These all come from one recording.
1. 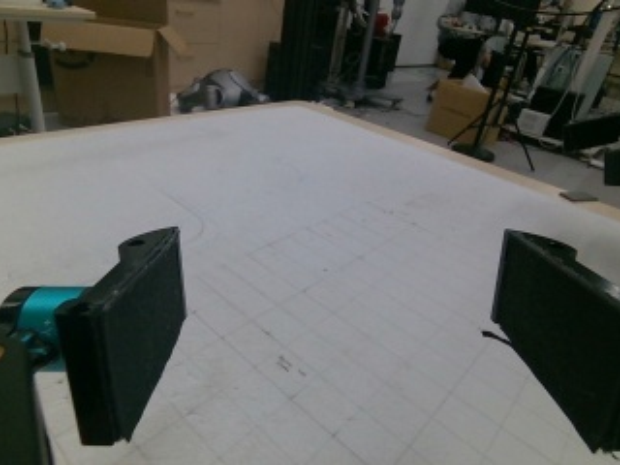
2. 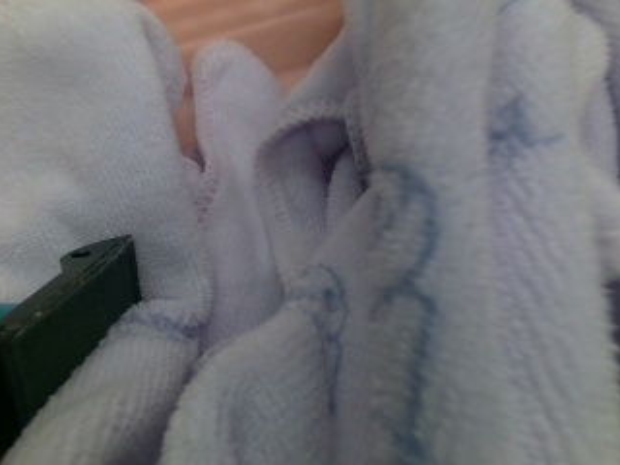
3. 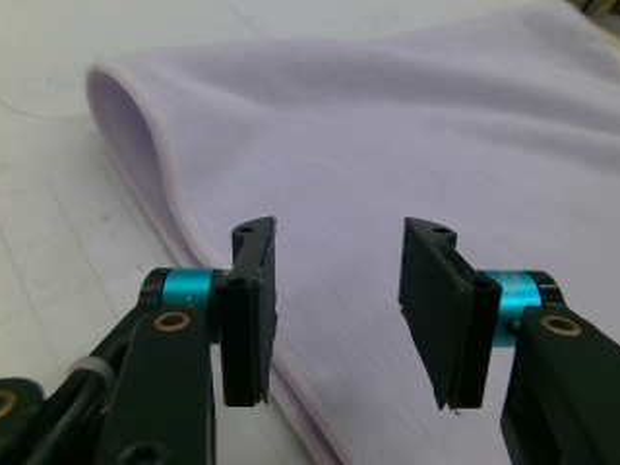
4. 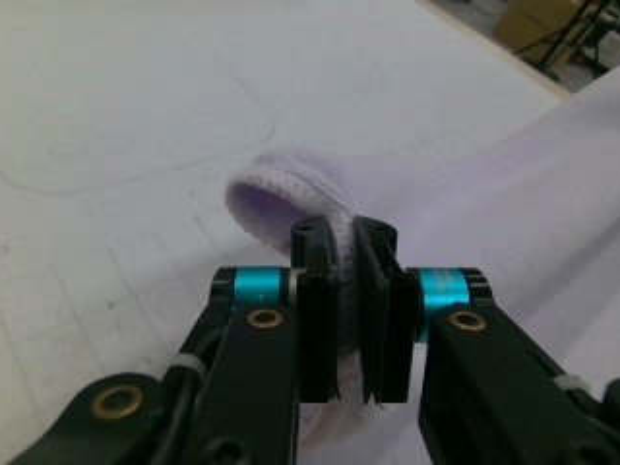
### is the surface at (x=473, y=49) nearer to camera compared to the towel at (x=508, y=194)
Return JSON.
{"result": false}

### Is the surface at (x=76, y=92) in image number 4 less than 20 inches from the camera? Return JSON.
{"result": true}

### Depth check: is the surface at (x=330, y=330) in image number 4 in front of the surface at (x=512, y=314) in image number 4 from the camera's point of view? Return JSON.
{"result": true}

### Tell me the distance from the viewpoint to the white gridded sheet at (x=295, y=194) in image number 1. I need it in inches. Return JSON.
{"result_in": 14.3}

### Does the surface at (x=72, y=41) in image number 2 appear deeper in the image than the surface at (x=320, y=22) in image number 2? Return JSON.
{"result": false}

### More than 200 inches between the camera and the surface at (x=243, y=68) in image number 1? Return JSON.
{"result": false}

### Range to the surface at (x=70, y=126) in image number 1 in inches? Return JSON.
{"result_in": 86.5}

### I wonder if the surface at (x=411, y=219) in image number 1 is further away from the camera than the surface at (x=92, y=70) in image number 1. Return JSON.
{"result": false}

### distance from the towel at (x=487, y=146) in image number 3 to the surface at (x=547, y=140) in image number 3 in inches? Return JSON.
{"result_in": 1.8}

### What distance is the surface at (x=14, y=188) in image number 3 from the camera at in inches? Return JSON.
{"result_in": 5.9}

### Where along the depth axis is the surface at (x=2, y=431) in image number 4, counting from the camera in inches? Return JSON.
{"result_in": 4.5}

